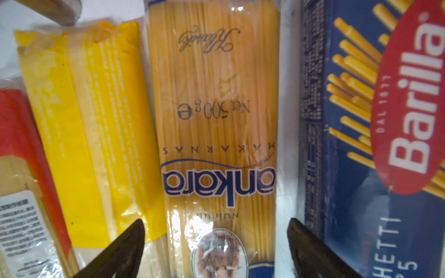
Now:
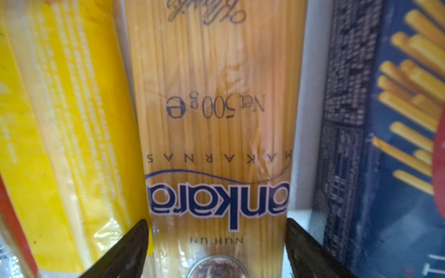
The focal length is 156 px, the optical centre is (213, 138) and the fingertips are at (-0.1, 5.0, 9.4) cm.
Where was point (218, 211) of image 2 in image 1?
[218, 191]
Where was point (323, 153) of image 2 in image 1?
[301, 145]
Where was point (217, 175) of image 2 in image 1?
[216, 162]
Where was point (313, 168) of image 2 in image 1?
[296, 159]
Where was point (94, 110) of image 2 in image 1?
[124, 116]
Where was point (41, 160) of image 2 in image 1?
[83, 154]
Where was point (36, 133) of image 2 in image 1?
[81, 133]
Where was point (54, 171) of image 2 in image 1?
[92, 162]
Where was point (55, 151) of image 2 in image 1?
[94, 147]
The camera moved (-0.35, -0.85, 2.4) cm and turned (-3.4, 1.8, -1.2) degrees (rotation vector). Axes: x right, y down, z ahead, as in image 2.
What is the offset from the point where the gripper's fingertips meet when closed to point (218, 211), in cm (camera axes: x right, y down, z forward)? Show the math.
Same point in image 1: (218, 191)
Lens distortion: small
With the camera's turn undone = (218, 191) rotated by (3.4, -1.8, 1.2) degrees = (212, 181)
Shift in y = 181 - 211 = -30 px
Pixels from centre = 181 - 138 = 43 px
Depth = (focal length * move down - pixels from centre * move ahead) / shift = (156 * (-0.85) - 43 * 2.4) / (-30) = (-132.6 - 103.2) / (-30) = -235.8 / (-30) = 7.9 cm
Right of the camera ~ 0.3 cm
Down from the camera ~ 3.5 cm
Offset = (right, down, depth) - fingertips = (0.3, 3.5, 7.9) - (-0.1, 5.0, 9.4) = (0.4, -1.5, -1.5) cm
Would the fingertips close on that exact spot? no
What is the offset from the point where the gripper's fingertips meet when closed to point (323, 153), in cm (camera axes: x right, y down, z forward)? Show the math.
Same point in image 1: (301, 145)
Lens distortion: small
With the camera's turn undone = (301, 145) rotated by (3.4, -1.8, 1.2) degrees = (294, 137)
Shift in x = 294 - 323 = -29 px
Pixels from centre = 294 - 213 = 81 px
Depth = (focal length * move right - pixels from centre * move ahead) / shift = (156 * (-0.35) - 81 * 2.4) / (-29) = (-54.6 - 194.4) / (-29) = -249 / (-29) = 8.6 cm
Right of the camera = (x - centre x) * depth / focal length = (323 - 213) * 8.6 / 156 = 6.1 cm
Down from the camera = (y - centre y) * depth / focal length = (153 - 138) * 8.6 / 156 = 0.8 cm
Offset = (right, down, depth) - fingertips = (6.1, 0.8, 8.6) - (-0.1, 5.0, 9.4) = (6.2, -4.2, -0.8) cm
Would the fingertips close on that exact spot? no
